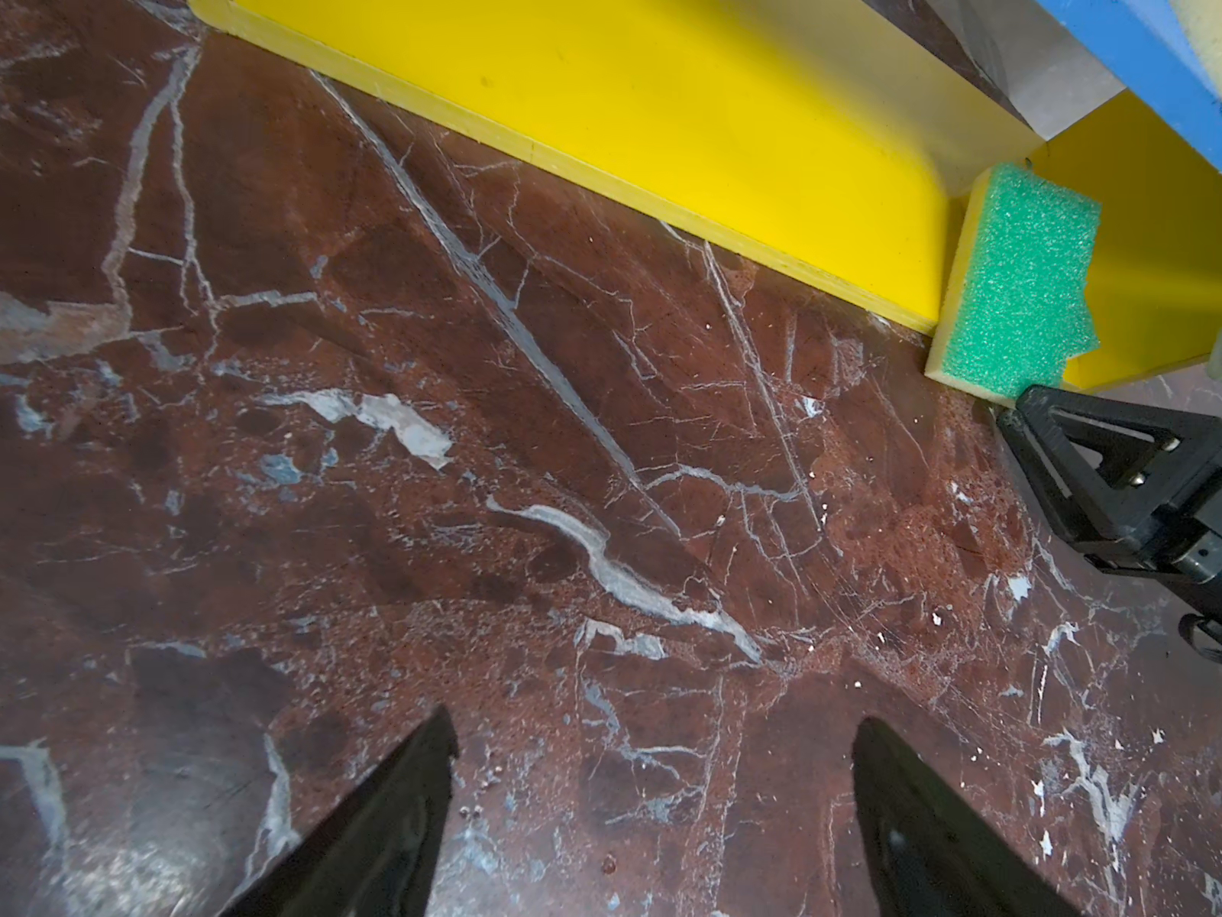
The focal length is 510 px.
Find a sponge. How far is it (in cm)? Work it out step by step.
Pixel: (1013, 316)
Edges: (1000, 402), (1056, 185)
Size in pixels = sqrt((1056 - 1000)^2 + (402 - 185)^2) = 224 px
True size ≈ 12.6 cm
Distance = focal length * true size / size in pixels = 510 * 12.6 / 224 = 28.7 cm
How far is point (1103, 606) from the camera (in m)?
0.339
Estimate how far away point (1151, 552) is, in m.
0.246
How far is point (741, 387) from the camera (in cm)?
24.1
